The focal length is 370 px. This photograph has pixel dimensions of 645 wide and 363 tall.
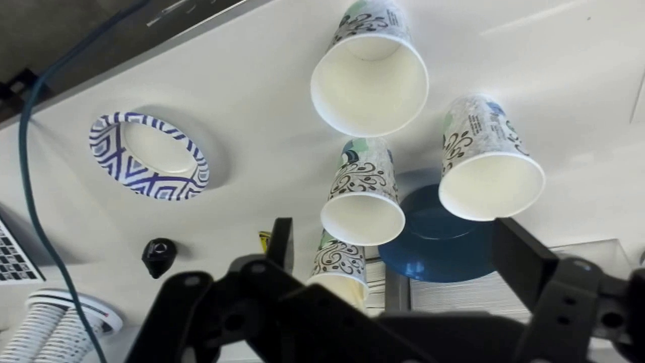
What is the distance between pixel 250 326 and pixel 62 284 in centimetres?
105.8

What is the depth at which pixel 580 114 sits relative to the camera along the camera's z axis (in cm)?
40.8

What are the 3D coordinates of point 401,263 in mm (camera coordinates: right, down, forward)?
(110, 114, 532)

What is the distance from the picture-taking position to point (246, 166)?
534mm

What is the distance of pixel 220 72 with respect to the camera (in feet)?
1.394

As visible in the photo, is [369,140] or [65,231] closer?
[369,140]

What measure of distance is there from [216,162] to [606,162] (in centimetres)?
50.5

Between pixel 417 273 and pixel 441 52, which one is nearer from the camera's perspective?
pixel 441 52

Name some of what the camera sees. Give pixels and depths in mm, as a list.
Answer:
- patterned paper plate [151, 156]: 539 mm

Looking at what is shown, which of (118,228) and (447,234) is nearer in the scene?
(447,234)

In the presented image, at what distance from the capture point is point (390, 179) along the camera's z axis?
1.305 feet

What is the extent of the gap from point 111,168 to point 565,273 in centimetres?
56.1

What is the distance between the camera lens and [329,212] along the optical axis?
0.405 metres

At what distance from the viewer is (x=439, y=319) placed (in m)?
0.095

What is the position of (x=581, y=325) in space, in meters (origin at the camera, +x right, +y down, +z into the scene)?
(0.058, 0.032, 0.084)

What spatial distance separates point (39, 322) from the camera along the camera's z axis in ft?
3.170

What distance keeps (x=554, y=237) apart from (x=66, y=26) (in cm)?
155.7

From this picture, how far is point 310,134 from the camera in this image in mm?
476
